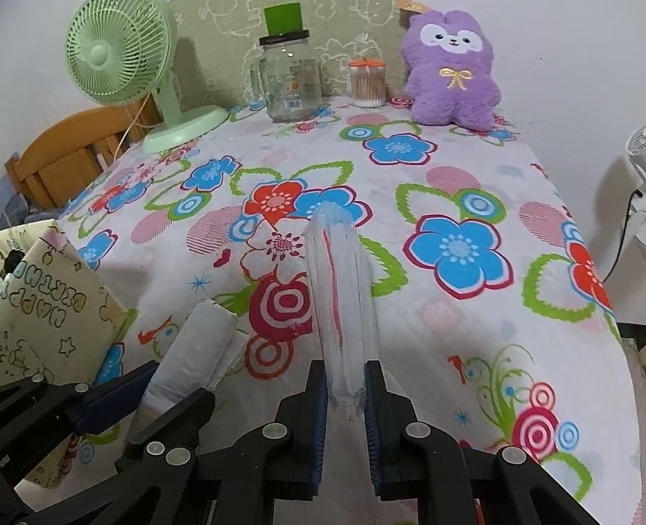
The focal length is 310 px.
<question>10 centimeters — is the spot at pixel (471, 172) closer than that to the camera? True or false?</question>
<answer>False.</answer>
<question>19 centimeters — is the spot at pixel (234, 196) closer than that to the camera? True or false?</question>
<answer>False.</answer>
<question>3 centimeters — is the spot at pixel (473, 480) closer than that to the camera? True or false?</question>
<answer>False.</answer>
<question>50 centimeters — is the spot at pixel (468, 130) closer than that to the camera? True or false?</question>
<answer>True.</answer>
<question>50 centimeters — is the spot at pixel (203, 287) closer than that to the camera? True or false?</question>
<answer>True.</answer>
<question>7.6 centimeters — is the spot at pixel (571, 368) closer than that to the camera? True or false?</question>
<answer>False.</answer>
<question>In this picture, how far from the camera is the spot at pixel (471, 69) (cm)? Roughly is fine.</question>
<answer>33 centimeters.</answer>
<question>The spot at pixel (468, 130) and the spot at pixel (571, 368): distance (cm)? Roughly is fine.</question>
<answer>34 centimeters.</answer>
